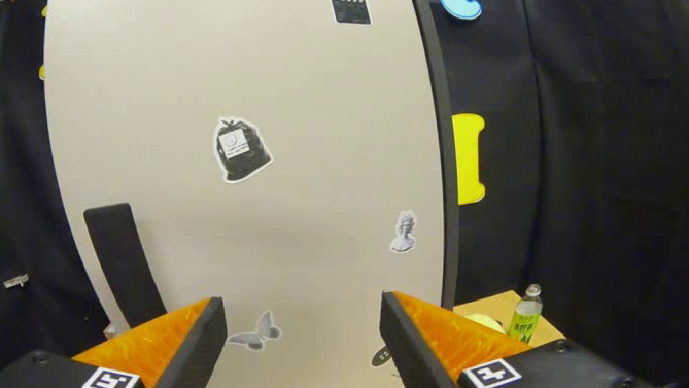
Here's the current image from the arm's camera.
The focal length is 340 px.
Question: Which is closer to the camera if you compare the small green-labelled bottle at (526,314) and point (458,133)?
Answer: The small green-labelled bottle at (526,314)

Question: Is point (466,224) more in the foreground than point (36,148)? Answer yes or no.
Answer: No

Question: distance camera point (46,291)
Answer: 69.6 centimetres

Question: Which is the more faraway one, point (528,226) or point (479,316)?
Answer: Point (528,226)

Question: what's the real distance the small green-labelled bottle at (526,314) to point (479,316)
Answer: 18.5 centimetres

Question: Can you tell how far point (501,60) is from the camera?
Answer: 95.8 centimetres

Question: how far away is point (528,226) from point (36,148)
Answer: 160.5 centimetres

Question: what's the real distance point (458,133) to point (46,291)
Answer: 141.4 centimetres

